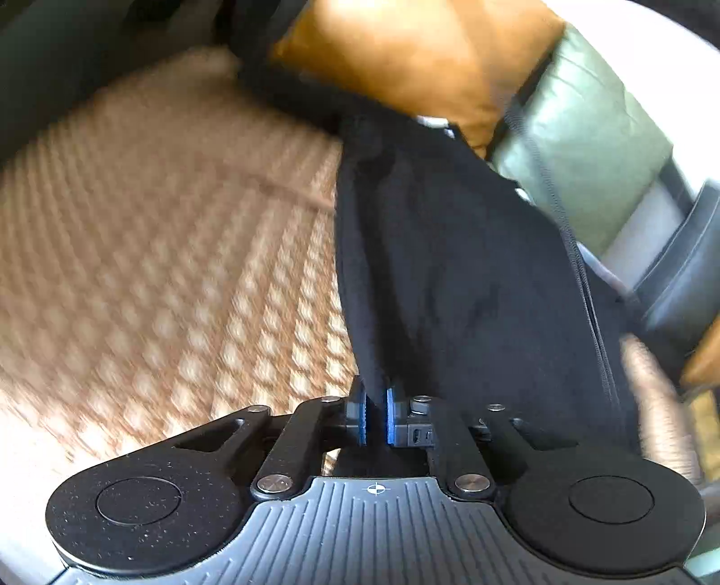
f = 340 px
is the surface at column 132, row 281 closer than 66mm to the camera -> no
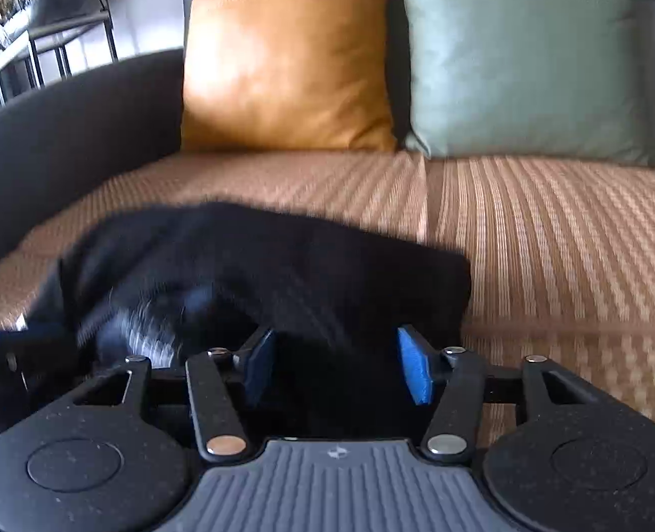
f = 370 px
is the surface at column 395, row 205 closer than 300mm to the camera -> no
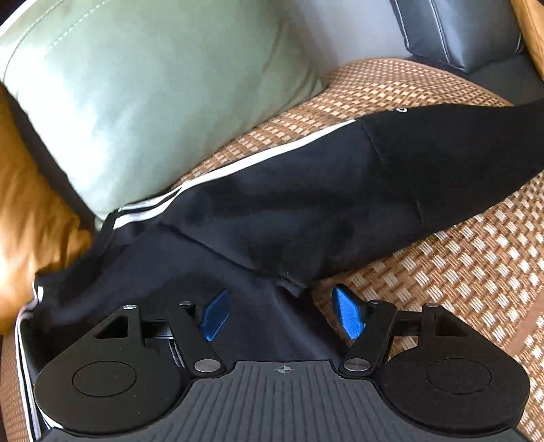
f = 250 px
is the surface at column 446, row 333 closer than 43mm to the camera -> no
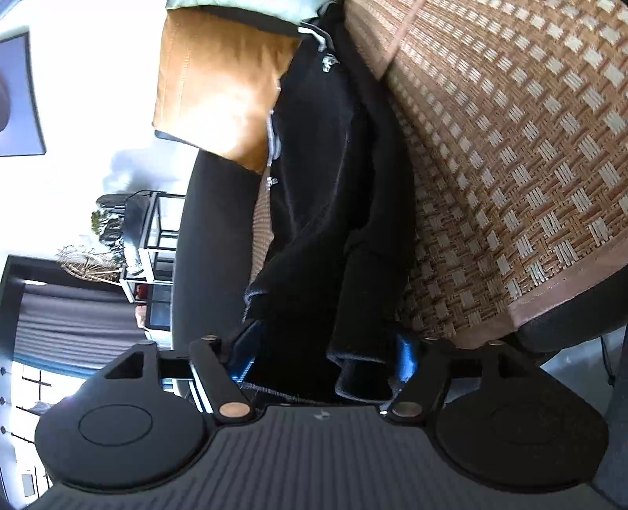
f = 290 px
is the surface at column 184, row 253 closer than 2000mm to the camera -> yes
